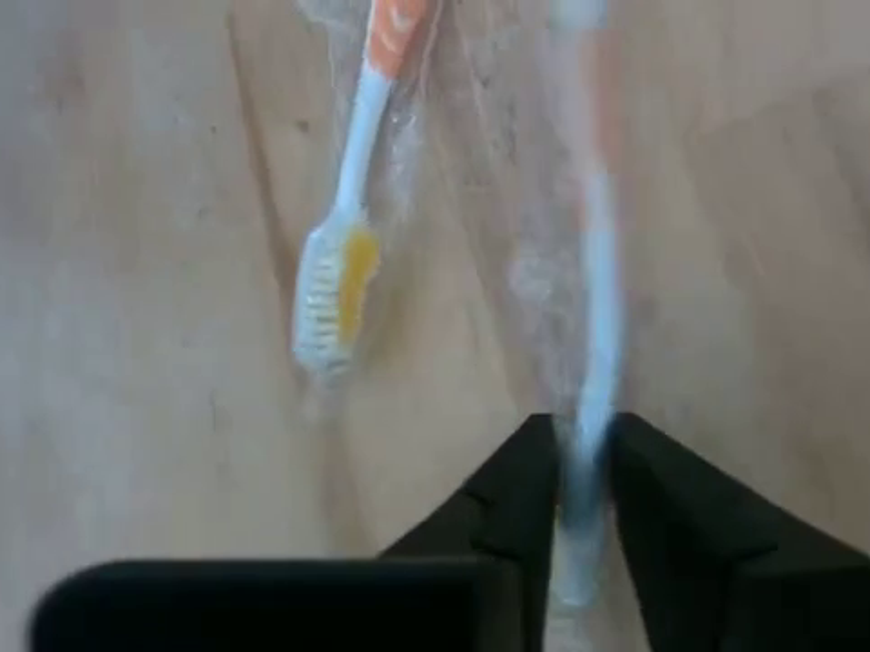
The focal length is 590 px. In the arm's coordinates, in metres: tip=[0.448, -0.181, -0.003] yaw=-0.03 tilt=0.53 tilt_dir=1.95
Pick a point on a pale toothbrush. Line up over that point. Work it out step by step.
Pale toothbrush: at (584, 475)
Going straight down, the gripper lands at: (579, 434)
Offset right in the image ≈ 0.002 m
Offset up in the image ≈ -0.007 m
Image right, in the arm's axes = (cos(yaw), sin(yaw)) = (cos(-0.03), sin(-0.03)) = (1.000, -0.030)
Image up, in the arm's axes = (-sin(yaw), cos(yaw)) = (0.030, 1.000)
Move = offset right × image right + offset up × image up = 0.002 × (1.000, -0.030) + (-0.007) × (0.030, 1.000) = (0.002, -0.007) m
Goal = tip + move = (0.448, -0.181) + (0.002, -0.007) = (0.450, -0.188) m
Length of the move = √(0.002² + (-0.007)²) = 0.007 m
Lined up before the move (within 0.02 m)? 0.007 < 0.02, so yes
